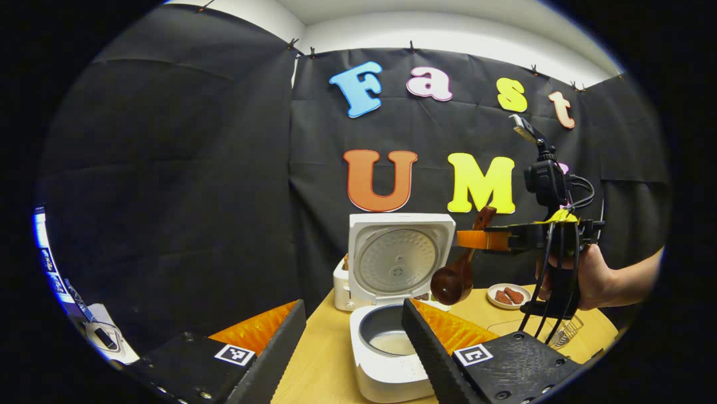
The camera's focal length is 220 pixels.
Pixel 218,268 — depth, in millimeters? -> 590 millimeters or so.
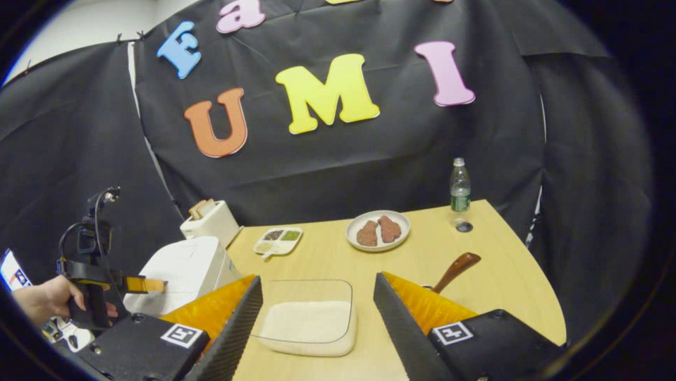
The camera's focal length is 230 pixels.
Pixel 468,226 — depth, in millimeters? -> 620 millimeters or so.
